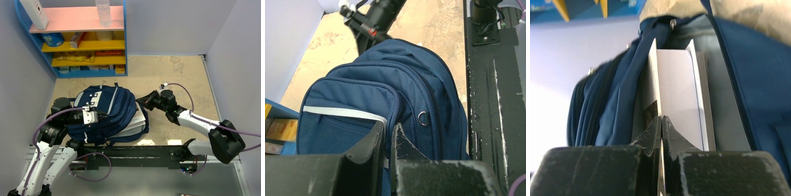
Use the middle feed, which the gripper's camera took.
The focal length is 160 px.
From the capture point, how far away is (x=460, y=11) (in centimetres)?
54.5

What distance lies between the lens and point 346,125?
0.194m

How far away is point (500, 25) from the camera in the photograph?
46.1 centimetres

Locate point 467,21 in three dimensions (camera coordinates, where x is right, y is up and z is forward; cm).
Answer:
(22.4, 25.1, 51.1)

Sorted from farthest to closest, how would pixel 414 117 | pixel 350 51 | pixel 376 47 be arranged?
1. pixel 350 51
2. pixel 376 47
3. pixel 414 117

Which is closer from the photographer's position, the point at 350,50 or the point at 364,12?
the point at 350,50

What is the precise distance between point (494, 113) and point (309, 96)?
381 millimetres

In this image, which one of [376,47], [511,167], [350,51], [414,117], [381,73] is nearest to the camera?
[414,117]

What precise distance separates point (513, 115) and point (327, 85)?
1.245 feet

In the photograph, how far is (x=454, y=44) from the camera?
0.490 metres

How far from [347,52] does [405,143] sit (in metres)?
0.622

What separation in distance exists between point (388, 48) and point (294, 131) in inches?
18.12

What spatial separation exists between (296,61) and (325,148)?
2.261 feet

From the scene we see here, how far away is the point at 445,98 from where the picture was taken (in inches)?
7.13

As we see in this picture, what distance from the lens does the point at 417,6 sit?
631 mm

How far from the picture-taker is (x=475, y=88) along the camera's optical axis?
1.328ft

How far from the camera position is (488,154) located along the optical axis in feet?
1.090

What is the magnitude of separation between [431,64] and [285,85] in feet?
2.391

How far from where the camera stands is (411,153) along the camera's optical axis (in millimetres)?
80

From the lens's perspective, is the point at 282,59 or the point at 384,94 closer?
the point at 384,94

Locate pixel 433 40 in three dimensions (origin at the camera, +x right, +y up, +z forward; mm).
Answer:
(118, 194, 524)

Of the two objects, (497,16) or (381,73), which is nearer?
(381,73)

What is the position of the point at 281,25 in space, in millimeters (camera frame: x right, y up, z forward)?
(-494, 311, 666)
